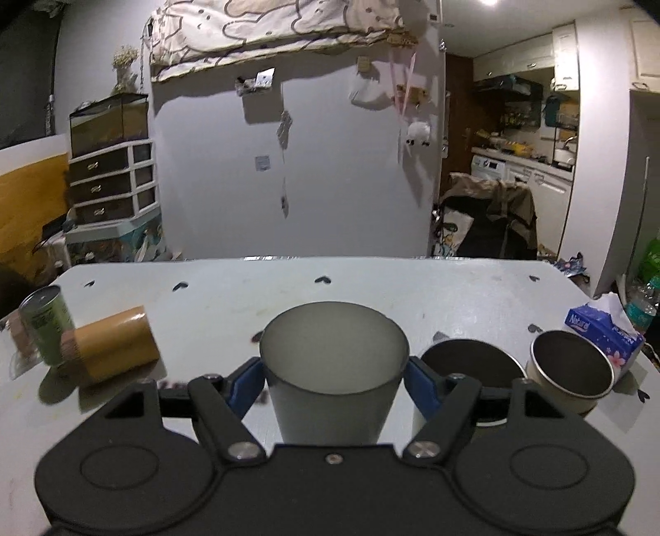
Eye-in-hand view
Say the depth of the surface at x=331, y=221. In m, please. 1.160m
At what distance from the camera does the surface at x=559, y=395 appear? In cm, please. 16.4cm
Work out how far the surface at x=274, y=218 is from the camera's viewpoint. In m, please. 1.153m
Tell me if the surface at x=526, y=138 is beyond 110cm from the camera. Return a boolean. true
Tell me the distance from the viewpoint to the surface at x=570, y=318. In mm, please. 322mm
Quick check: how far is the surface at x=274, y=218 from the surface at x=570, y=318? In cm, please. 104.5cm
